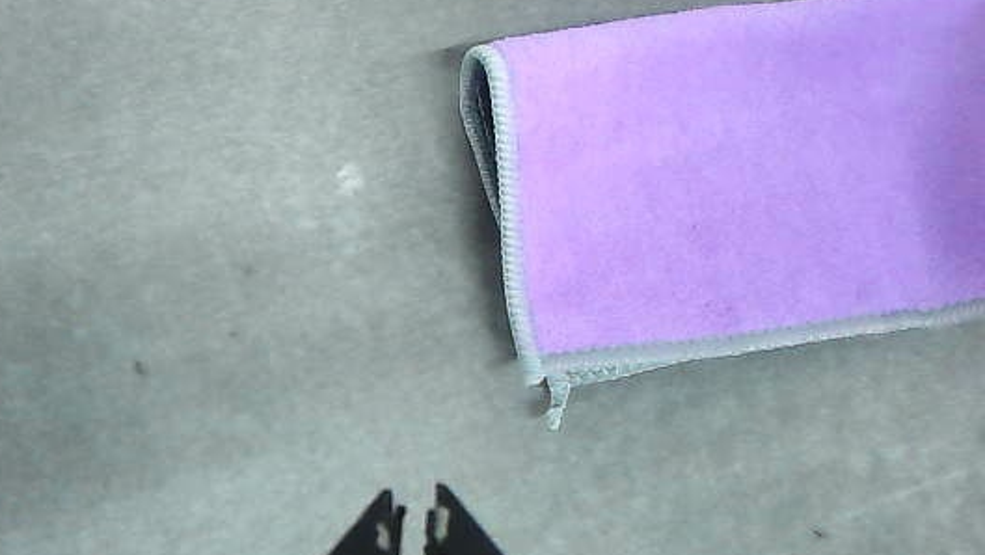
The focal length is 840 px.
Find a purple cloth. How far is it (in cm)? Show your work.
Pixel: (738, 170)
Opposite edges: (718, 8), (770, 344)
Size in the image = √((770 - 718)² + (344 - 8)²) = 340 px
Actual size ≈ 11.5 cm
Depth = focal length · actual size / size in the image = 840 · 11.5 / 340 = 28.4 cm
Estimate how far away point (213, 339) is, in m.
0.253
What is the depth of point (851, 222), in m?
0.289
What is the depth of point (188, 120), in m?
0.263
